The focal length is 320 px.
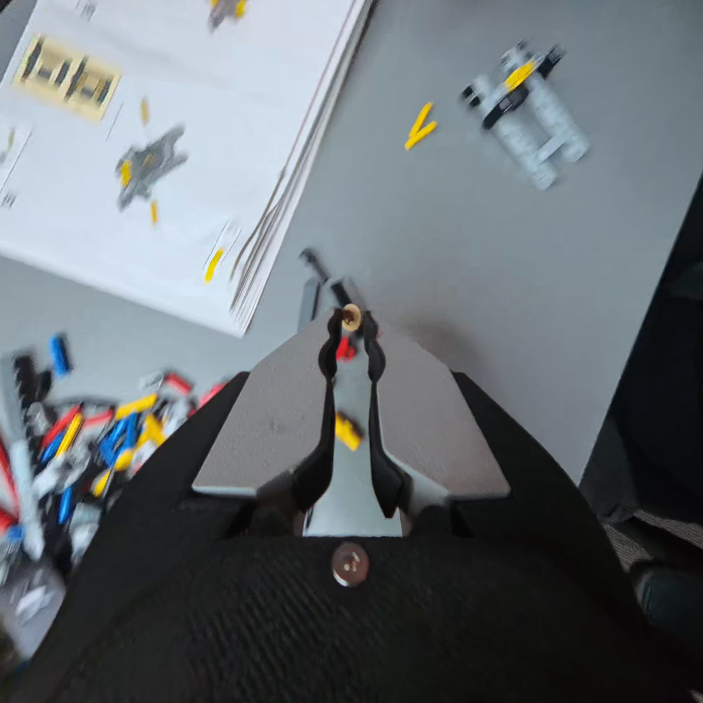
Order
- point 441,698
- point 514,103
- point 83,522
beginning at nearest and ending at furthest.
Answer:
point 441,698
point 83,522
point 514,103

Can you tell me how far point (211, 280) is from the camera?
7.76 inches

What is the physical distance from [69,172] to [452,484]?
11.05 inches

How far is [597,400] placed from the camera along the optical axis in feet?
0.700

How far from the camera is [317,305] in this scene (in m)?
0.207

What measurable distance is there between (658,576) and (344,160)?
14.34 inches

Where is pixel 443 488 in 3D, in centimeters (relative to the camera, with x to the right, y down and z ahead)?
(1.9, 2.8, 6.5)

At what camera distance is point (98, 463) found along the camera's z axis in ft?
0.622

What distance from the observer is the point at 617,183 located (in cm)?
22.3

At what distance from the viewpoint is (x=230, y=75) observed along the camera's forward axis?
0.678 feet

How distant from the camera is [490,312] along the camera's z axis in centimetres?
21.4

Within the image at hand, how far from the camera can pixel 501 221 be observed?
21.7 cm

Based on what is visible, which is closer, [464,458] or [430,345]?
[464,458]

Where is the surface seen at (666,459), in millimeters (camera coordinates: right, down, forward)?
(302, 103, 305)

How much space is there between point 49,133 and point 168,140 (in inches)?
2.93

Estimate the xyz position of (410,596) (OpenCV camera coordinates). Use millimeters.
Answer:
(9, 36, 47)

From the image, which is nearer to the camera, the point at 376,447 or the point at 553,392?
the point at 376,447

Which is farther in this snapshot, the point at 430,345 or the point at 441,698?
the point at 430,345

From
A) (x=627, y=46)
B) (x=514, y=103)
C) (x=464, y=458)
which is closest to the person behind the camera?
(x=464, y=458)

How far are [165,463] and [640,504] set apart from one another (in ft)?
1.588

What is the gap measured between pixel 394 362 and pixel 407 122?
20.3cm

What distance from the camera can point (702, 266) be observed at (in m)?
0.248

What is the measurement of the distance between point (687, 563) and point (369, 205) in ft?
1.136
